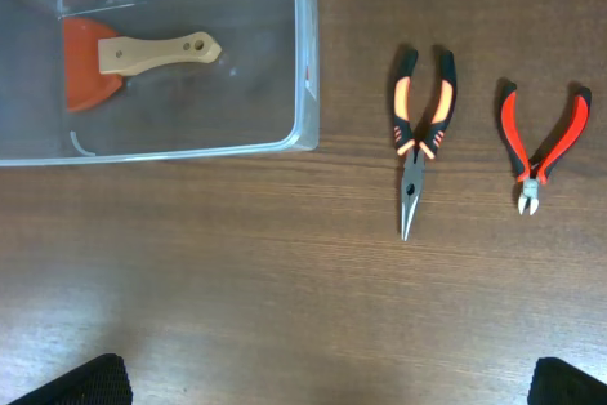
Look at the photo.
**Question:** Quick one: fingertip distance to the container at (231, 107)? Answer in a sentence.
**Answer:** Distance is 0.371m.

